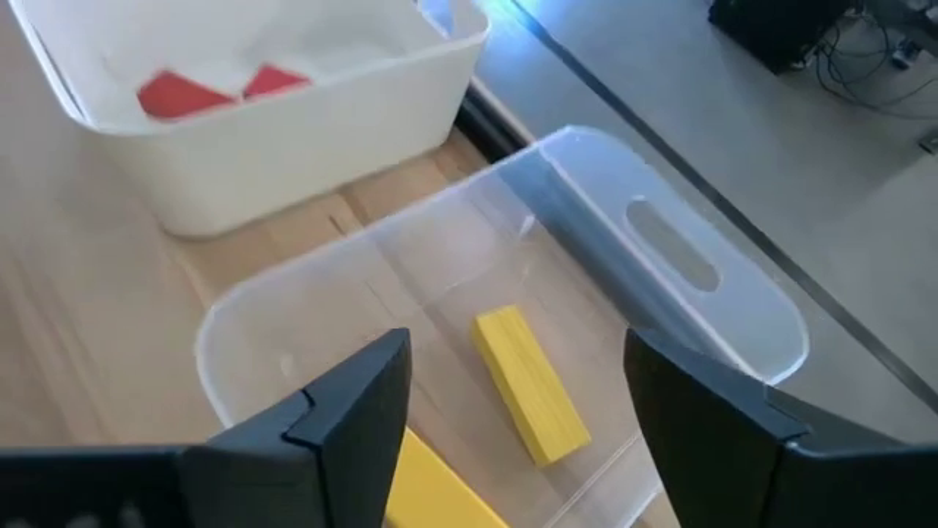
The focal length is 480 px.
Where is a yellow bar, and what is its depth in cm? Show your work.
Position in the image: (554, 434)
Edge pixels: (489, 313), (565, 454)
Size in the image = √((565 − 489)² + (454 − 313)²) = 160 px
True size ≈ 7.2 cm
Depth = focal length × true size / size in the image = 480 × 7.2 / 160 = 21.6 cm
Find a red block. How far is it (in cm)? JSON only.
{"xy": [173, 97], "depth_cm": 26.5}
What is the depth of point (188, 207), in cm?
22.0
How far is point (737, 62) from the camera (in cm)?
216.5
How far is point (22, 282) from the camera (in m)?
0.212
